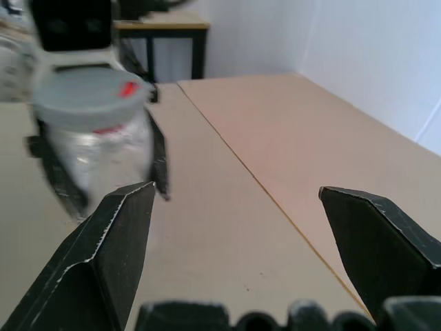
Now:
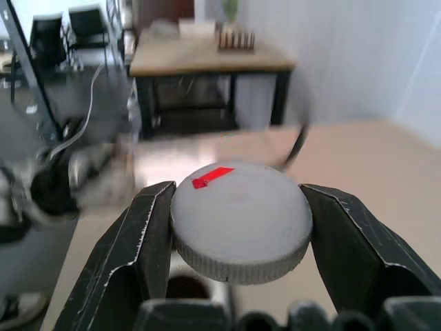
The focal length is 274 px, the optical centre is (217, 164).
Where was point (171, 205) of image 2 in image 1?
on the gripper
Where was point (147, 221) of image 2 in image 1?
on the gripper
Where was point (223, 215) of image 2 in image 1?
out of view
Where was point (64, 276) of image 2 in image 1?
out of view
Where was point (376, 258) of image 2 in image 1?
on the gripper
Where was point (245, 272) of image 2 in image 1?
moved
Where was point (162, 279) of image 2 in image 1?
on the gripper
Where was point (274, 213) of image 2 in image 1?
out of view
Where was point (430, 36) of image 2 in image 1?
out of view
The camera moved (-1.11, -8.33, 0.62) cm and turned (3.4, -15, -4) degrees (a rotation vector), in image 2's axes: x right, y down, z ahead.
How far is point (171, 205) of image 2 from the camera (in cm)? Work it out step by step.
Match in image 1: it moves with the camera, so can't triangulate
Depth by eye ≈ 9.4 cm
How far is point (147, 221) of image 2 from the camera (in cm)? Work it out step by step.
Match in image 1: it moves with the camera, so can't triangulate
Depth by eye ≈ 7.0 cm
